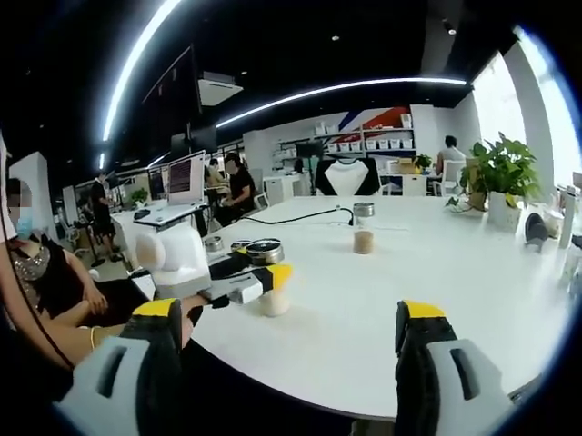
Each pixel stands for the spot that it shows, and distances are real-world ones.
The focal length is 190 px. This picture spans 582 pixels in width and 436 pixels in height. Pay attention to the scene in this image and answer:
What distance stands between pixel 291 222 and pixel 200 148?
1679 mm

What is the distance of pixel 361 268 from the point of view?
0.393 meters

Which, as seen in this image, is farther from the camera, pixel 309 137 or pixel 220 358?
pixel 309 137

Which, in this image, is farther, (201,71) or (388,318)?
(201,71)

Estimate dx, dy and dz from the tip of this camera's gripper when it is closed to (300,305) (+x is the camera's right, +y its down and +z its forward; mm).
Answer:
(10, 99, 181)

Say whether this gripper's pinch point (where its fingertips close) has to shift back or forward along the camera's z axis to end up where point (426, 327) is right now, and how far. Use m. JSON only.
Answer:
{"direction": "back", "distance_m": 0.068}

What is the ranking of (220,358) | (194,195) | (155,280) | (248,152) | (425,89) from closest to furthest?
1. (155,280)
2. (220,358)
3. (194,195)
4. (425,89)
5. (248,152)

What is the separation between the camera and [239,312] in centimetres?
30.1

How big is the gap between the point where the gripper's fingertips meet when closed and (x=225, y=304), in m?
0.113

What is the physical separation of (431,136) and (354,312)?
5216 millimetres

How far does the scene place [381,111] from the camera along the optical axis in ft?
13.686

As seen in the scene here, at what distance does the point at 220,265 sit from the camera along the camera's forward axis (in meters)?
0.261

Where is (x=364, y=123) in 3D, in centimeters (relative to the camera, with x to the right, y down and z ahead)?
(208.5, -256.5, 453.8)

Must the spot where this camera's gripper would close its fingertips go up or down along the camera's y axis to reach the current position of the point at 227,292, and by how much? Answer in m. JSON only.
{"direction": "down", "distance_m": 0.028}

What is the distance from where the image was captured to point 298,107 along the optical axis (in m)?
5.111

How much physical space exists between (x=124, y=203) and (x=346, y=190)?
3.836 meters

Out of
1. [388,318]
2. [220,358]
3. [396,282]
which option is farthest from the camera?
[396,282]

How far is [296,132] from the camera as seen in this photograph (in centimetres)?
542.6

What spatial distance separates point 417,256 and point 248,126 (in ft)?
20.232

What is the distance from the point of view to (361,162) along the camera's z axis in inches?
50.11

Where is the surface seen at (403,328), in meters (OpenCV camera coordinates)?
(0.059, 0.057, 0.072)

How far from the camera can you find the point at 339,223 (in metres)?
0.705

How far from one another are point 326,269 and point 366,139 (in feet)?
16.627

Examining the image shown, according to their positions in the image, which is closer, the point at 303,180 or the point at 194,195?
the point at 194,195

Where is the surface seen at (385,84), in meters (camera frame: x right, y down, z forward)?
(2.338, -3.200, 3.375)

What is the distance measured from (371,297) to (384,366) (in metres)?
0.146

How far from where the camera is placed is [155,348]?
0.051 metres
